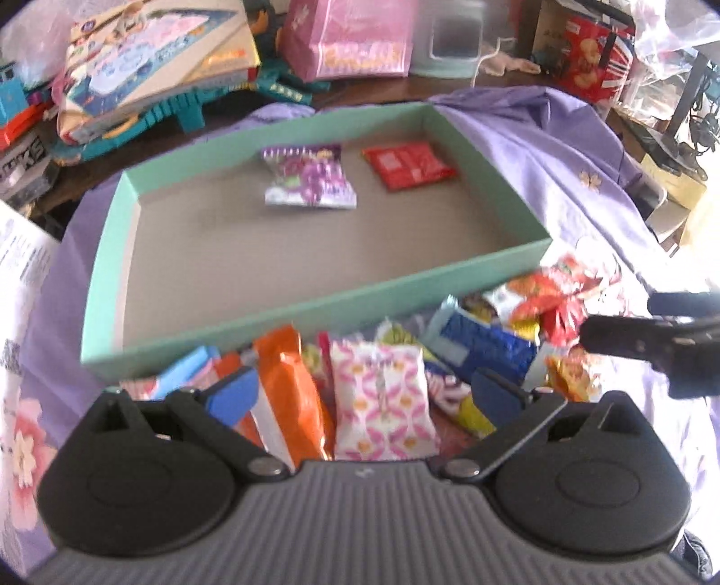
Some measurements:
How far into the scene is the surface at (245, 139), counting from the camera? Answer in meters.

0.328 m

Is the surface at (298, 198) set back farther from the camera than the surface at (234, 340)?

Yes

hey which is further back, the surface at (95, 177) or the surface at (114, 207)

The surface at (95, 177)

